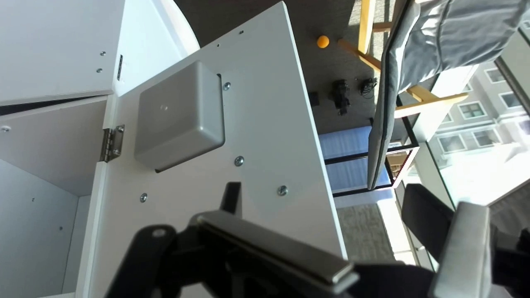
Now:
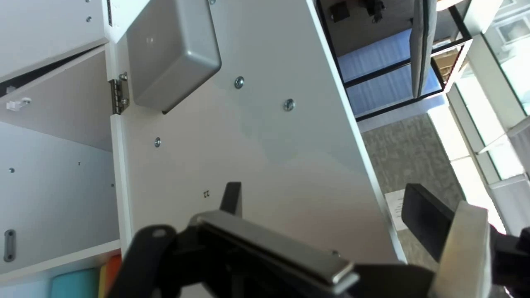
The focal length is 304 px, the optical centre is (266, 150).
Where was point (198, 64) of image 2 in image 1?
[205, 138]
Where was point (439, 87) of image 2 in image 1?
[389, 182]
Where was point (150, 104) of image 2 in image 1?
[147, 162]
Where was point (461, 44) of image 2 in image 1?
[410, 149]
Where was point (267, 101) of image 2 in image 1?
[262, 183]
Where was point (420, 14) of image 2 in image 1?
[381, 119]
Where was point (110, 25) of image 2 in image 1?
[117, 79]
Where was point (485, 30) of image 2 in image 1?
[429, 139]
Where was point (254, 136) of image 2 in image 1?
[246, 211]
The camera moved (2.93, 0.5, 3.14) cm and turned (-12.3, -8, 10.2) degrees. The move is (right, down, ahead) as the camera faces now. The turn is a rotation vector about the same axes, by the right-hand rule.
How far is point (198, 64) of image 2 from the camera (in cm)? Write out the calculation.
Match in image 1: (205, 138)
Lens distortion: small
Without the rotation = (205, 138) rotated by (12.3, 8, -10.2) degrees = (240, 80)
Disparity in x = 240 − 198 = 42 px
Pixels from centre = 240 − 266 = -26 px
Depth = (focal length × move right − pixels from centre × move ahead) / disparity = (304 × 2.93 − (-26) × 3.14) / 42 = (890.72 − (-81.64)) / 42 = 972.36 / 42 = 23.2 cm
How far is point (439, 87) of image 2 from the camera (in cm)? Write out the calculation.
Match in image 1: (389, 182)
Lens distortion: small
Without the rotation = (389, 182) rotated by (12.3, 8, -10.2) degrees = (441, 88)
Disparity in x = 441 − 439 = 2 px, too small to triangulate
Depth ≈ 187.2 cm
